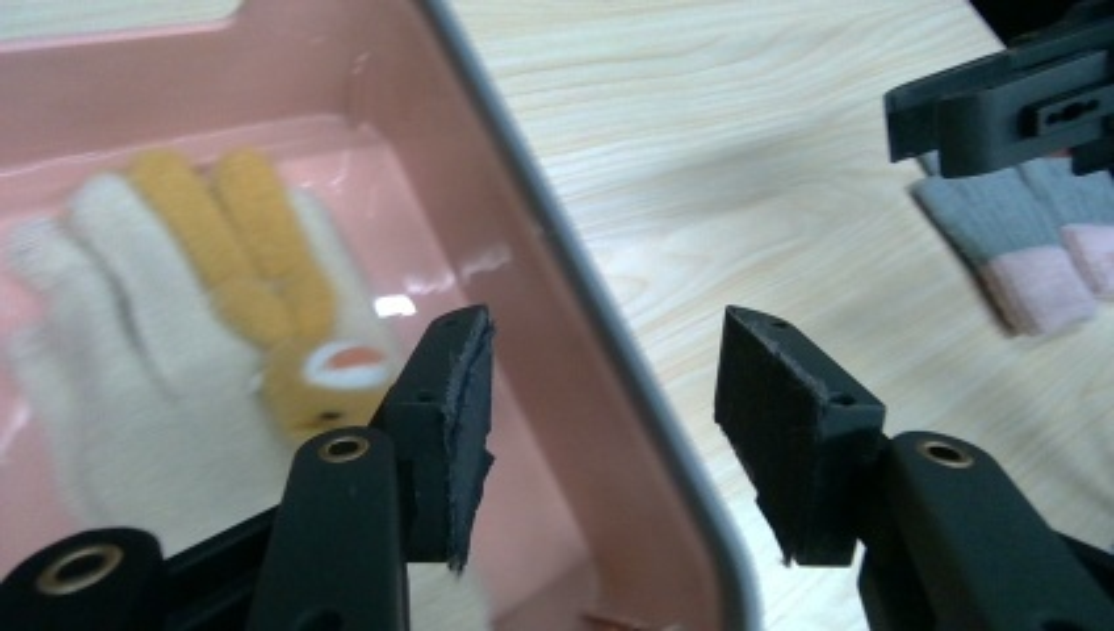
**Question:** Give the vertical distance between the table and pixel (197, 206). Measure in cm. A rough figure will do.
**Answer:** 3

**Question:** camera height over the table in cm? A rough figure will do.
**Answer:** 23

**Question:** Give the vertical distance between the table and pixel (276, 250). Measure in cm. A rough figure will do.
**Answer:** 3

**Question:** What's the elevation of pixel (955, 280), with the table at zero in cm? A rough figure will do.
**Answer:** 0

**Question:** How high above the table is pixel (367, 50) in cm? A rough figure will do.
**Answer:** 5

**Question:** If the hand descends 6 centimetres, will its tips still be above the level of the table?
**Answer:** yes

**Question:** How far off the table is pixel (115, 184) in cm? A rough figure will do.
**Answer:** 3

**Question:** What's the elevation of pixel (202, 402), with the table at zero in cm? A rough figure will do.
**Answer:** 5

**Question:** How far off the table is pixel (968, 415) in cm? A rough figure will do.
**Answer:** 0

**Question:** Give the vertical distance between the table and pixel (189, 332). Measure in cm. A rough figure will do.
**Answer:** 4

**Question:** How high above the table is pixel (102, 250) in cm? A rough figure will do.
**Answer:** 3

